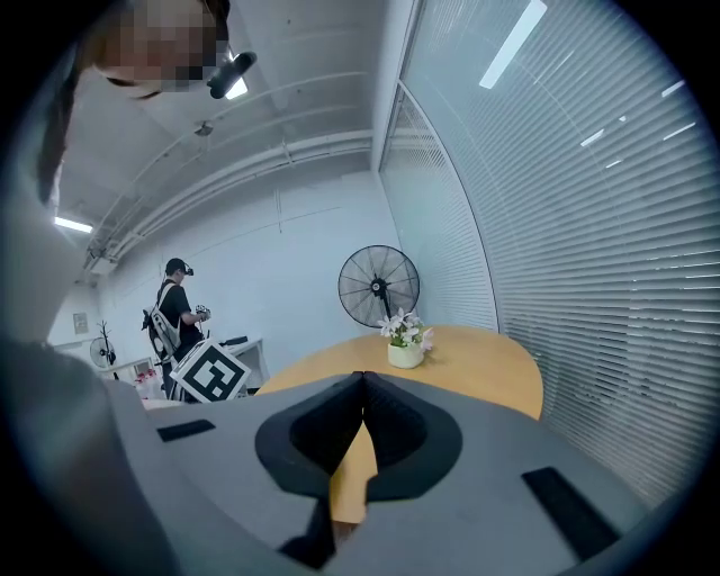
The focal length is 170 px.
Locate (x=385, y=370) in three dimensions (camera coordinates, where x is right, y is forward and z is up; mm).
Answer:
(81, 562, -296)

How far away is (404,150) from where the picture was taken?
111.1cm

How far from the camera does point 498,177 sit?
18.83 inches

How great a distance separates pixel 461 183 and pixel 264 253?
7.092 feet

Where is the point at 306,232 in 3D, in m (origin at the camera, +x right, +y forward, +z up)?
(-0.704, 2.021, 0.692)

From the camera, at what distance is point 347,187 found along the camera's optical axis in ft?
6.853

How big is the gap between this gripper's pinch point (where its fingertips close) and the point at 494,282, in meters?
0.811

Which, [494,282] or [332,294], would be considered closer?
[494,282]

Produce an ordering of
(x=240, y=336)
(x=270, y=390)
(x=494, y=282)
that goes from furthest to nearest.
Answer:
(x=240, y=336) > (x=494, y=282) > (x=270, y=390)

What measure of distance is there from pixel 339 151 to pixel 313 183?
1.880 ft

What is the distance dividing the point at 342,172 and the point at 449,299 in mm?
2169

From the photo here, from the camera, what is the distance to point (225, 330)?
74.01 inches

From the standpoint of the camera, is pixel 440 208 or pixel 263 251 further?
pixel 263 251

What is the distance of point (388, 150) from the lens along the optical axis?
4.568 feet

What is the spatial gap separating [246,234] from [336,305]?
1559 millimetres

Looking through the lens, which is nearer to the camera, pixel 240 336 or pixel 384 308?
pixel 384 308

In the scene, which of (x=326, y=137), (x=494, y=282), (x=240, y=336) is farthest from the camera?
(x=240, y=336)

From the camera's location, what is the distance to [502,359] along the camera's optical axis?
394 millimetres

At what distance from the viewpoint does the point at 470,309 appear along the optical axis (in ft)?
2.802

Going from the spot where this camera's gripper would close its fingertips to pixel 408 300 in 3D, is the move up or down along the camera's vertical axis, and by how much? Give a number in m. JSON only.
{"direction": "down", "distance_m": 0.072}

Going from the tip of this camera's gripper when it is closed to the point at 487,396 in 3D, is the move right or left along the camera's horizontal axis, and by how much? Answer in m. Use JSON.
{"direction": "right", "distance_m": 0.285}

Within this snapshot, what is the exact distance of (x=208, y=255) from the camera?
191.9 centimetres

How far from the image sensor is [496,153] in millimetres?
441

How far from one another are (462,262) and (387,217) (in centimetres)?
128.8

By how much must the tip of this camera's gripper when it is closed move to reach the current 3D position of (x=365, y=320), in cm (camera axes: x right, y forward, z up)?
(3.2, 151.6, -26.6)

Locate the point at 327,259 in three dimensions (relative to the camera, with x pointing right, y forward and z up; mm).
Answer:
(-418, 2009, 338)

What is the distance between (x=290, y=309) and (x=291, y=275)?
42.5cm
